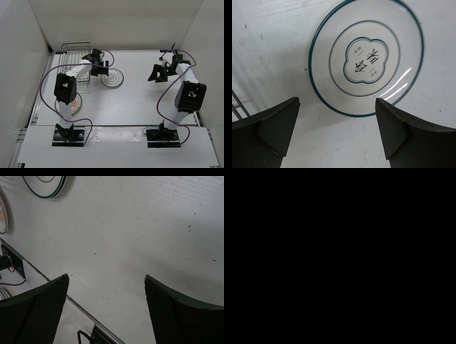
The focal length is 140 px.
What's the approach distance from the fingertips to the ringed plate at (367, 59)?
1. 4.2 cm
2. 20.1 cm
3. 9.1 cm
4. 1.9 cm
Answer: 3. 9.1 cm
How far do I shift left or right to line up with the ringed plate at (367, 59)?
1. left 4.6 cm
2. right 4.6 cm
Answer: 2. right 4.6 cm
